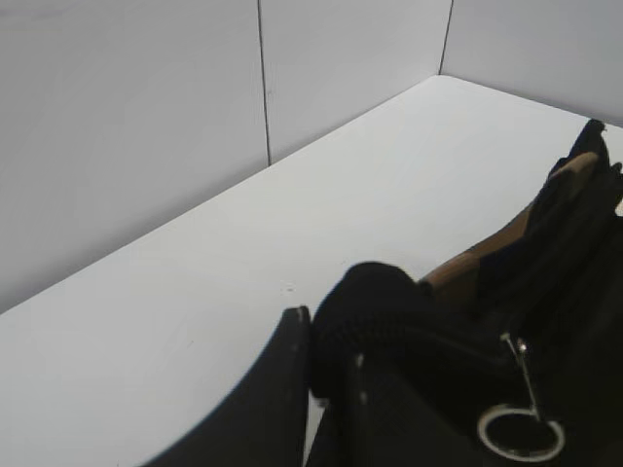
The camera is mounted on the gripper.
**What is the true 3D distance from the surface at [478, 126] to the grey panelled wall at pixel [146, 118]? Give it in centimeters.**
My estimate is 45.5 centimeters.

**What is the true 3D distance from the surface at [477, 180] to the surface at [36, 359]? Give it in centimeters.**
My estimate is 48.6 centimeters.

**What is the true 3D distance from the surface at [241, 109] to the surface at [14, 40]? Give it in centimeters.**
My estimate is 24.6 centimeters.

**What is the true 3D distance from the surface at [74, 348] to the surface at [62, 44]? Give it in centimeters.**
My estimate is 23.9 centimeters.

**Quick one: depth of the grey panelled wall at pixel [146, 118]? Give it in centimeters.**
Estimated at 47.2 centimeters.

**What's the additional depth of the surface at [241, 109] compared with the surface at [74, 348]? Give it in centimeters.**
It's 18.9 centimeters deeper.

